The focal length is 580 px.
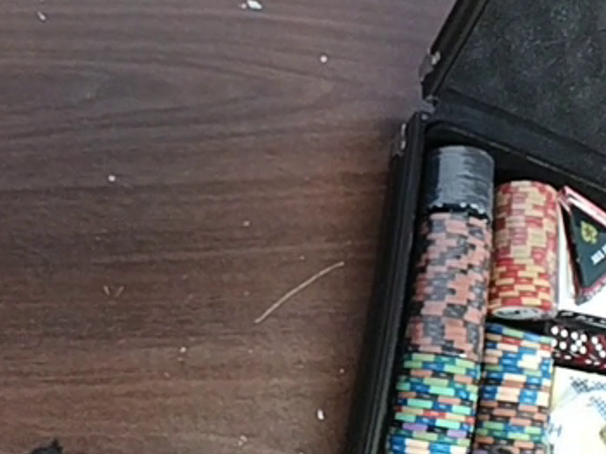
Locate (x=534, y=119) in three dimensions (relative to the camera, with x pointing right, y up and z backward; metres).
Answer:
(0.134, 0.060, -0.313)

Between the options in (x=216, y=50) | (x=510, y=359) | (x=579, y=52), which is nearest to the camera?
(x=510, y=359)

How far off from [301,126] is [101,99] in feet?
0.360

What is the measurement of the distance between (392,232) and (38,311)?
6.80 inches

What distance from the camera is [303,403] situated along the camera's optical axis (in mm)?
267

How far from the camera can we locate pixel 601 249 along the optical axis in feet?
1.013

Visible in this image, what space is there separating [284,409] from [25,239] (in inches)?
5.75

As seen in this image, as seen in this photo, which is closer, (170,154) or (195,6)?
(170,154)

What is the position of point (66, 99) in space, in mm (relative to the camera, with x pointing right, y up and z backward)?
(-124, 66, -281)

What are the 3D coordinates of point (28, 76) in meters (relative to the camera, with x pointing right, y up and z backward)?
(-0.146, 0.079, -0.278)

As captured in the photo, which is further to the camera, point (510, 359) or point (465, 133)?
point (465, 133)

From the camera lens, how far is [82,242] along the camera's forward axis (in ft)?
0.856

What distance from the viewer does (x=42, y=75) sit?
281 mm

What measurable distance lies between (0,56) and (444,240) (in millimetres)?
252

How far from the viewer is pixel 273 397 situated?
26.4cm

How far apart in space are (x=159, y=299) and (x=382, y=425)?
4.59 inches

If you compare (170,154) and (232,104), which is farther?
(232,104)

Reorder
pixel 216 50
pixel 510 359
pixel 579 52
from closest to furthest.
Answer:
pixel 510 359 < pixel 579 52 < pixel 216 50

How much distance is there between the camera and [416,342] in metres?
0.255

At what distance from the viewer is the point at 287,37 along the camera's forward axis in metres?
0.334

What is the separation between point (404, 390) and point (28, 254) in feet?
0.600

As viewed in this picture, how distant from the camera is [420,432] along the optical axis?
236mm

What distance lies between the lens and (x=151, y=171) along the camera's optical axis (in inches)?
11.10
